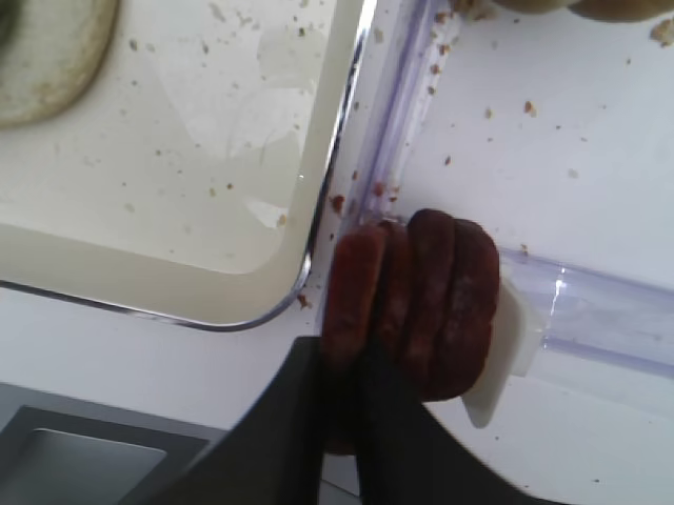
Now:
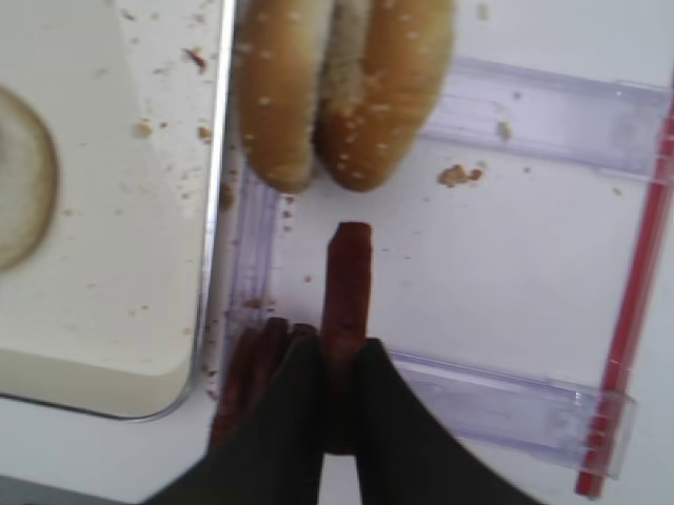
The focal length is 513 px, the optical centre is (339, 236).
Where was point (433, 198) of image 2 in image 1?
[636, 59]
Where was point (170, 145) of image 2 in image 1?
out of view
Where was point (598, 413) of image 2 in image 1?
out of view
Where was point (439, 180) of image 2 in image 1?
[651, 34]
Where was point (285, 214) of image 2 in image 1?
[434, 68]
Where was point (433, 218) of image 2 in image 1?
[630, 87]
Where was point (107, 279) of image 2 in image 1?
[185, 144]
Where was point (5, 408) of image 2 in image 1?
[42, 305]
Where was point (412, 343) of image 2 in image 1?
[569, 250]
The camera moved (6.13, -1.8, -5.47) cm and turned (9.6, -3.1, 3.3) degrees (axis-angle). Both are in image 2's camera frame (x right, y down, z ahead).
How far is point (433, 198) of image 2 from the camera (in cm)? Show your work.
Match in image 1: (636, 59)
Lens distortion: small
With the camera's turn undone = (636, 59) rotated by (-9.6, 3.1, -3.3) degrees = (651, 130)
Shift in x = 651 − 433 = 218 px
Pixels from centre = 651 − 339 = 312 px
Depth = (focal length × move right − pixels from centre × move ahead) / shift = (513 × 6.13 − 312 × (-5.47)) / 218 = (3144.69 − (-1706.64)) / 218 = 4851.33 / 218 = 22.3 cm
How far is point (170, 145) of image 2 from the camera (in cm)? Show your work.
Match in image 1: out of view, so can't triangulate
Depth by eye ≈ 22.3 cm
